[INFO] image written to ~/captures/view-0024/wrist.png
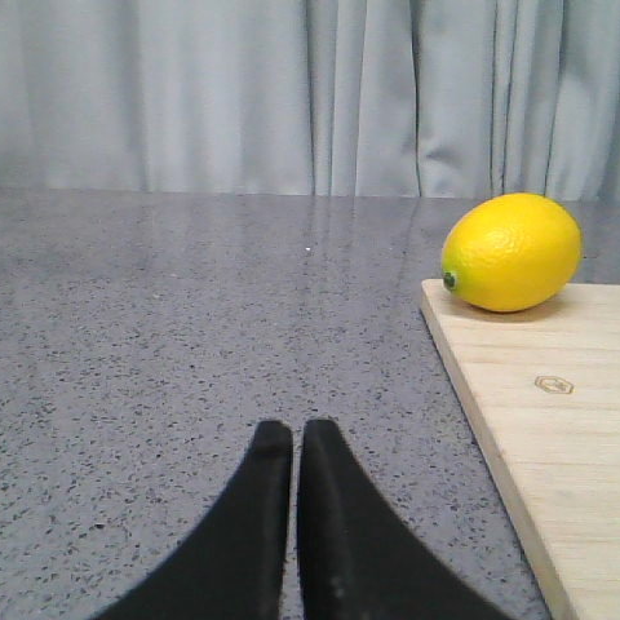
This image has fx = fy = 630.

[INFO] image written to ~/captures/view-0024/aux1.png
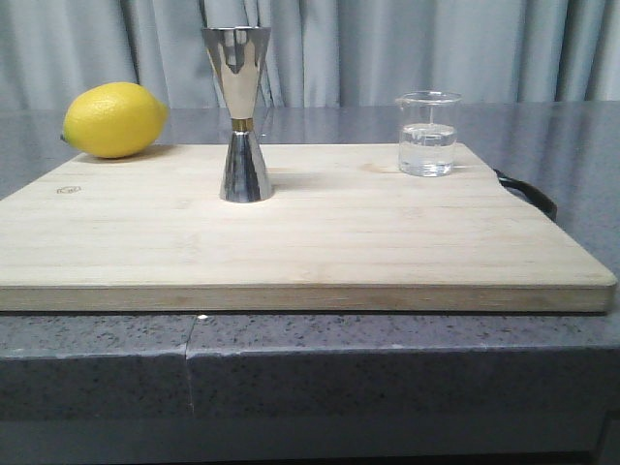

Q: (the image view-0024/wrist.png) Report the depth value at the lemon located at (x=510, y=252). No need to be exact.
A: Approx. 35 cm
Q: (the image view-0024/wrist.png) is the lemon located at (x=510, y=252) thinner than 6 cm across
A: Nope
